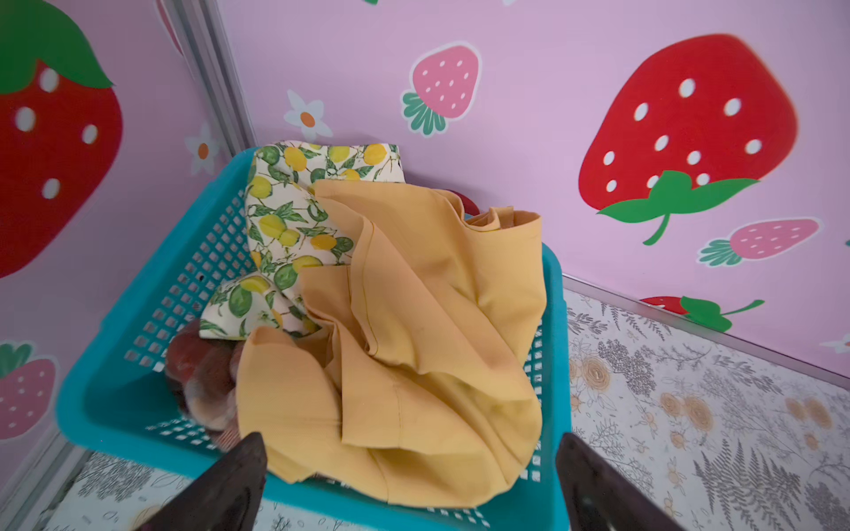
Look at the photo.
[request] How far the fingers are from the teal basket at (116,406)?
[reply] ~232 millimetres
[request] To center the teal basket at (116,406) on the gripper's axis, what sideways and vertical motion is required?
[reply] left: 202 millimetres, down: 77 millimetres
